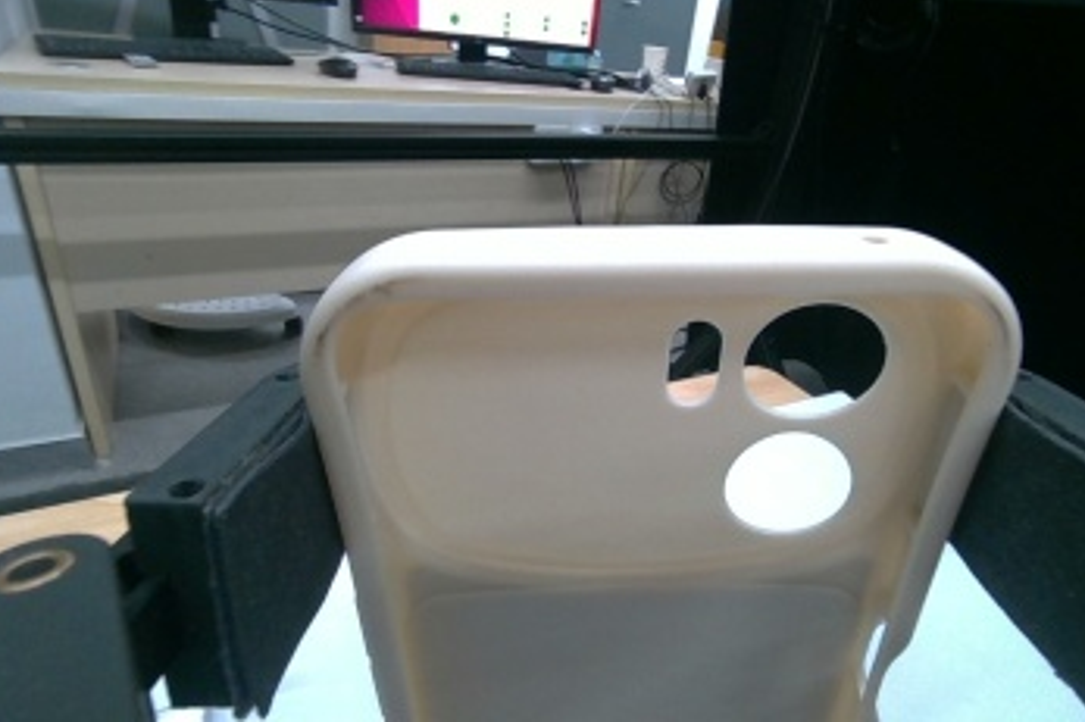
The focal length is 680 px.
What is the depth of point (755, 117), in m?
1.428
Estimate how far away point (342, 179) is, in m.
1.379
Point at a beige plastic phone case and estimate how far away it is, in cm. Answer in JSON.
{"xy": [595, 589], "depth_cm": 8.9}
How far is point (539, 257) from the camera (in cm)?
6.8
